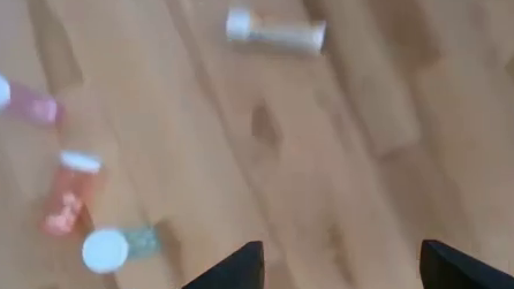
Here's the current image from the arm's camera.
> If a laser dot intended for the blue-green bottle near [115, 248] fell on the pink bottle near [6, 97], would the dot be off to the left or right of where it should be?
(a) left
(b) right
a
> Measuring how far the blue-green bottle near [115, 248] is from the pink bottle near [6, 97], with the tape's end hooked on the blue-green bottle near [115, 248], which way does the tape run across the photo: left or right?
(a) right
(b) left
b
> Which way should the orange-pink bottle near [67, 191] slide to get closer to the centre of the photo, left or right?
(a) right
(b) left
a
